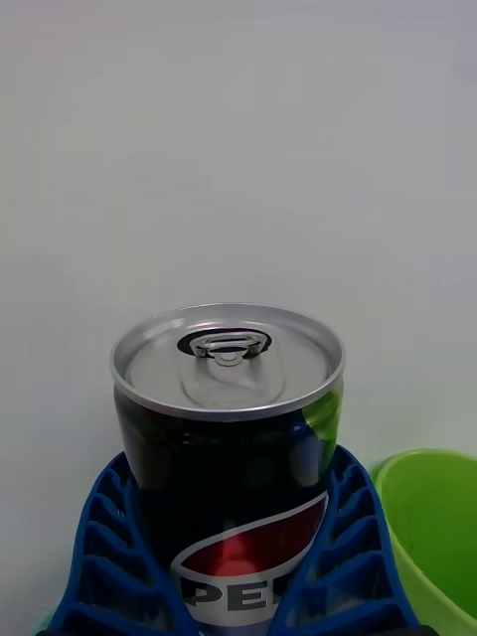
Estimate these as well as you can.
Which lies at the greater depth: the spot at pixel <413, 154> or the spot at pixel <66, 255>? -> The spot at pixel <413, 154>.
How much distance lies between the spot at pixel <190, 176> and the spot at pixel <413, 154>, point to point? -> ~12.8 centimetres.
How far away from the viewer does the spot at pixel <113, 249> sit? -> ~16.7 centimetres.
